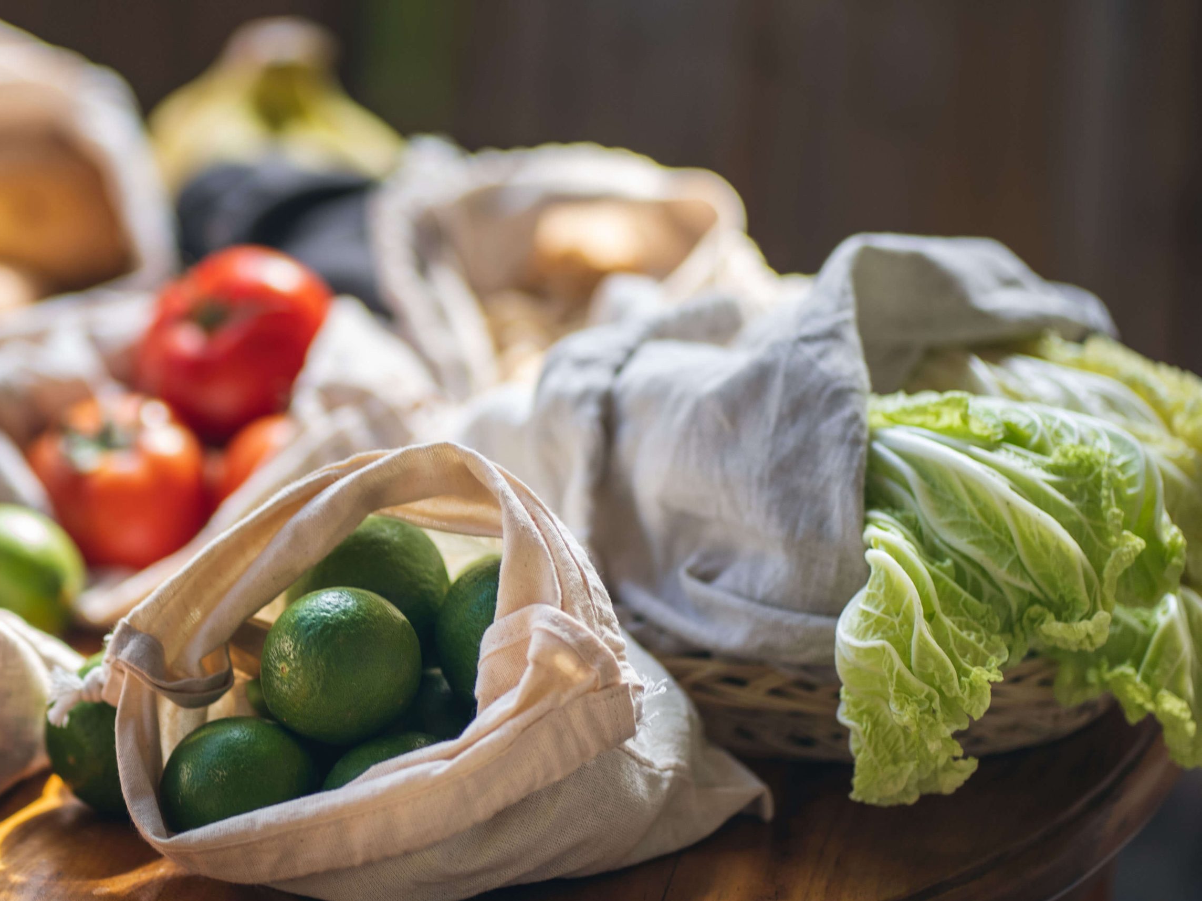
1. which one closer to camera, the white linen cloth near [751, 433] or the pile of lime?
pile of lime
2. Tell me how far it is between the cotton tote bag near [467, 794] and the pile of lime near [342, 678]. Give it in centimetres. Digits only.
5
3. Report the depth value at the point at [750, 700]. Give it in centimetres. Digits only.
52
